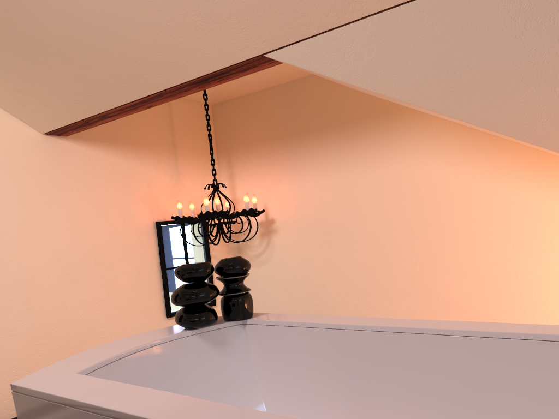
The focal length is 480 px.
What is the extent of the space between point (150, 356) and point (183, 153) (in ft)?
7.39

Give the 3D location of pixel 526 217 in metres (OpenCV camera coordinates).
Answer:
(1.26, -0.06, 2.46)

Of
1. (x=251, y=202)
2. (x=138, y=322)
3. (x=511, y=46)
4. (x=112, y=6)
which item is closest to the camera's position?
(x=511, y=46)

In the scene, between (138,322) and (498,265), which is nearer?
(498,265)

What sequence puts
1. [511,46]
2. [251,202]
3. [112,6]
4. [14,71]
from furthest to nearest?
[251,202] → [14,71] → [112,6] → [511,46]

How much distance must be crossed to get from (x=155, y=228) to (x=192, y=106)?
990 mm

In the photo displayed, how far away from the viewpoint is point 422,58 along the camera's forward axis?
150cm

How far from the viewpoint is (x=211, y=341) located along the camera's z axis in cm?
151

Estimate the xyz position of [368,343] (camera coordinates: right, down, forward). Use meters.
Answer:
(0.24, 0.32, 1.33)

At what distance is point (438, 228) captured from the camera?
2725 millimetres

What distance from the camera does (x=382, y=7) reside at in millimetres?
1446

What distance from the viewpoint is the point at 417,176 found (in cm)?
278

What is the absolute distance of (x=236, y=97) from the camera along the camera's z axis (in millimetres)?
3544

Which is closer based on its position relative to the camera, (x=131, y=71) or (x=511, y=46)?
(x=511, y=46)

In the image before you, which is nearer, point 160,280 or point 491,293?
point 491,293

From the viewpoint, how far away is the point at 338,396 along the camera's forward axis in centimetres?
139

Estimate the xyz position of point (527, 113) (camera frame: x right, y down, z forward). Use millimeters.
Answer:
(752, -352, 1470)

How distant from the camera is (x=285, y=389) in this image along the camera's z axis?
1.50 m

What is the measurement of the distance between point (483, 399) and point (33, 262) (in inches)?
87.4

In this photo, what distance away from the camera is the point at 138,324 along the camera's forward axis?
299 cm

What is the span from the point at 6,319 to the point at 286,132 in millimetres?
1998

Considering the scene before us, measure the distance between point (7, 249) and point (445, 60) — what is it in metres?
2.16

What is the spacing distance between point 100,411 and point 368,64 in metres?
1.28
